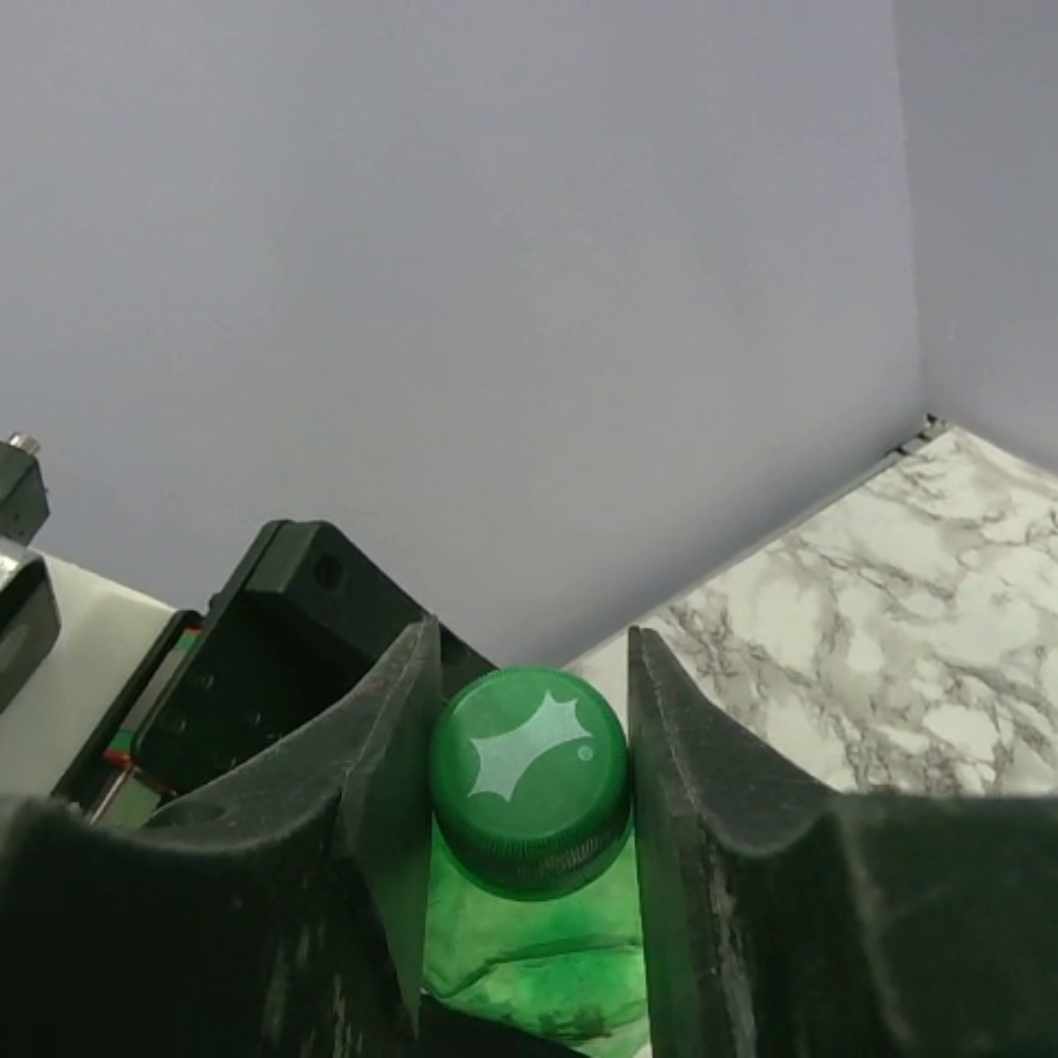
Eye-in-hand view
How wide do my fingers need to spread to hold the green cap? 2.7 cm
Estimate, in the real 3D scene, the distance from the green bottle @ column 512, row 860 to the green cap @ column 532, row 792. 0.9 cm
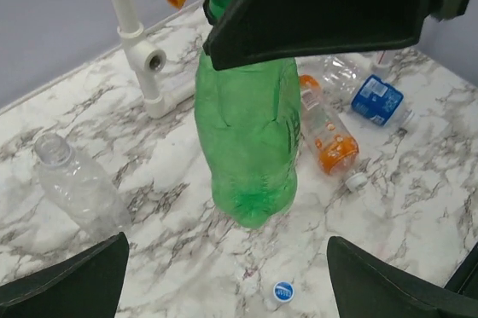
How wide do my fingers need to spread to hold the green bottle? 5.5 cm
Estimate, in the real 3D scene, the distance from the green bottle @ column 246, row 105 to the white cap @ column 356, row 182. 39.1 cm
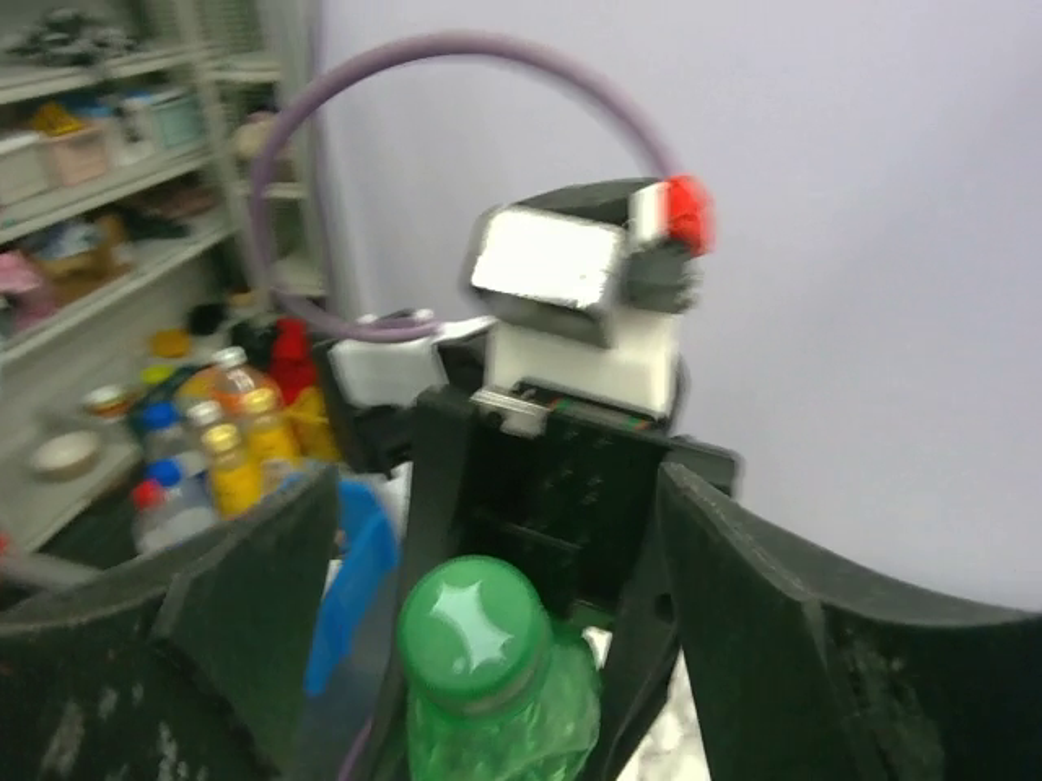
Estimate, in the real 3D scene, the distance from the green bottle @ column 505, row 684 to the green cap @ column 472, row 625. 1.3 cm
